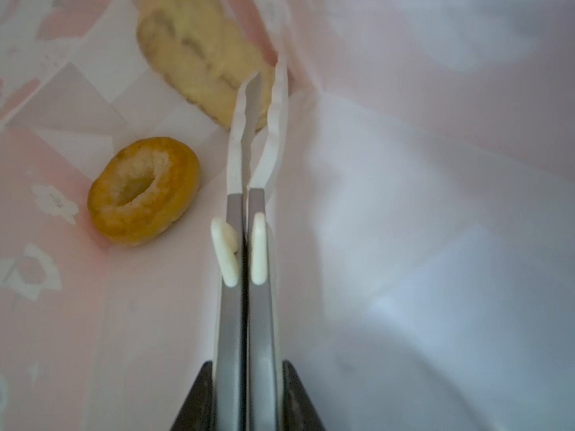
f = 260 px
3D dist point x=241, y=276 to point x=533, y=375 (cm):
10.3
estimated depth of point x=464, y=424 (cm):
10.0
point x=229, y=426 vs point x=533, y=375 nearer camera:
point x=229, y=426
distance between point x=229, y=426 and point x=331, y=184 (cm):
11.7
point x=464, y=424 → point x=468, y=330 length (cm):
3.0
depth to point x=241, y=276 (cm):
8.5
